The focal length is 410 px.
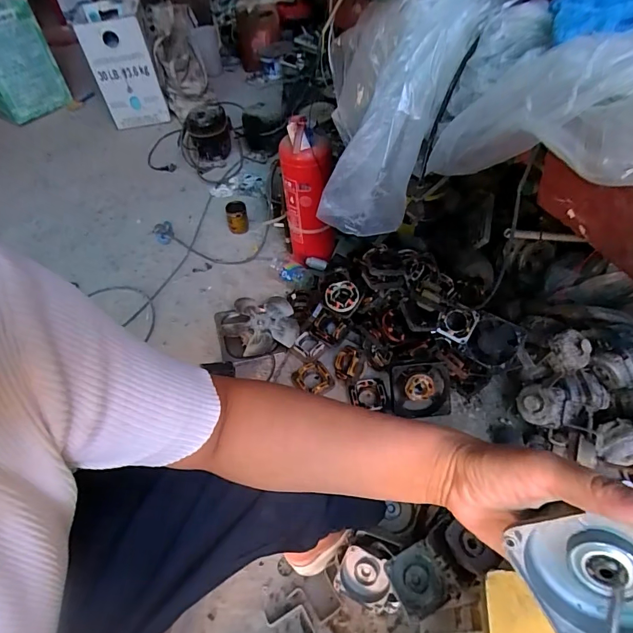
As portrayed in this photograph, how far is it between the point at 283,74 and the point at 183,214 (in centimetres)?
108.1

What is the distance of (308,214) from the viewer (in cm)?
104.6

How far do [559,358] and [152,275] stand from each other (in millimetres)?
1071

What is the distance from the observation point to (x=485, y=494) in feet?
0.85

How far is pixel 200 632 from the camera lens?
0.70 meters

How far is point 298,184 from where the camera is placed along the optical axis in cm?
97.6

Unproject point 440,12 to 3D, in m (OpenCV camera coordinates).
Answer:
(0.159, -0.391, 0.524)

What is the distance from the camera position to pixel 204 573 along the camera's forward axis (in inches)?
15.60

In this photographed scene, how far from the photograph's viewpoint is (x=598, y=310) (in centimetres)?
91.6

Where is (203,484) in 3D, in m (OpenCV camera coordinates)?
(-0.103, 0.152, 0.373)

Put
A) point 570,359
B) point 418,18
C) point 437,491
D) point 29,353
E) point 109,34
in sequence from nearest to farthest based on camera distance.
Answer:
point 29,353, point 437,491, point 418,18, point 570,359, point 109,34

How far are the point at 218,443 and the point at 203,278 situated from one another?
3.079 feet

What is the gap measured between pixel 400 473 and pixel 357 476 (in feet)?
0.11

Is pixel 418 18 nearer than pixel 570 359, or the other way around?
pixel 418 18

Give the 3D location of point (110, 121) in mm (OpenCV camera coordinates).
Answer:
(-885, -835, 1711)

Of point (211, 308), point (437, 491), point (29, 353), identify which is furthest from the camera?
point (211, 308)

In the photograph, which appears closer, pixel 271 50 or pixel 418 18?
pixel 418 18

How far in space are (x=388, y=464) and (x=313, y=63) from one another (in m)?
1.89

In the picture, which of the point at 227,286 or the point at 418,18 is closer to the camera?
the point at 418,18

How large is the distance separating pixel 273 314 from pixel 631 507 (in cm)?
86.2

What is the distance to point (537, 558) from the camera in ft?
0.88

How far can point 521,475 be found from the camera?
240 millimetres

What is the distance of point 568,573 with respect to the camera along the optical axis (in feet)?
0.85
